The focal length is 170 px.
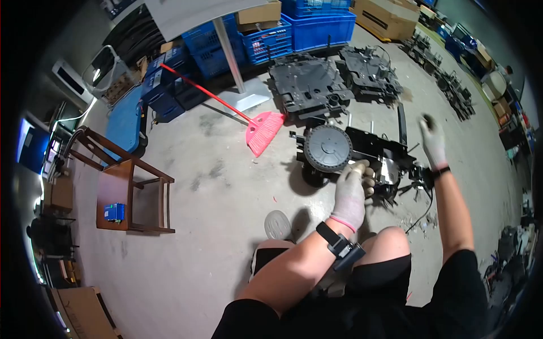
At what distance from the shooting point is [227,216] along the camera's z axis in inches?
36.06

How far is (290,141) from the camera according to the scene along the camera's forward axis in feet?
3.303

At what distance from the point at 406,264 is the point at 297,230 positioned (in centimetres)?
61.4

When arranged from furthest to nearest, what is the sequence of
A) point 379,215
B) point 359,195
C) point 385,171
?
point 379,215
point 385,171
point 359,195

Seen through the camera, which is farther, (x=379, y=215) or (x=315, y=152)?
(x=379, y=215)

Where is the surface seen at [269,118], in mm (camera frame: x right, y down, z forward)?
(-75, -374, 994)

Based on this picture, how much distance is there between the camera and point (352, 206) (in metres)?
0.293

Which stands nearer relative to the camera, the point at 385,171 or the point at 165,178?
the point at 385,171

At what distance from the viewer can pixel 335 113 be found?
102.7 centimetres

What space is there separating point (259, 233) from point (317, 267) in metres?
0.640

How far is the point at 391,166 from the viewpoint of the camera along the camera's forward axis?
0.545 metres

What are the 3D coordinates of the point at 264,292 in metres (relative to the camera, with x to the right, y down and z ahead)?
(-0.030, 0.200, 0.266)

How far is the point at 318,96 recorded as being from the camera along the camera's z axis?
2.876 feet

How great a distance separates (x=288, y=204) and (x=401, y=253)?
637 mm

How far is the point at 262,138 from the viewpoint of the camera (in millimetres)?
970

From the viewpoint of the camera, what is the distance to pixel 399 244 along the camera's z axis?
1.198 ft

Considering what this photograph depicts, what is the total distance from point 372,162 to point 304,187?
398 millimetres

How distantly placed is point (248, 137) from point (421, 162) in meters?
0.888

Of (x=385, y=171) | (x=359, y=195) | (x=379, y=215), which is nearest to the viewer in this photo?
(x=359, y=195)

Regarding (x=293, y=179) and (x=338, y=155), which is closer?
(x=338, y=155)

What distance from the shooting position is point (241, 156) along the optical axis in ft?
3.282

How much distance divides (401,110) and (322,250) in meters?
0.659

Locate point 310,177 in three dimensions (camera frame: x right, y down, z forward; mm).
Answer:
(148, -19, 891)
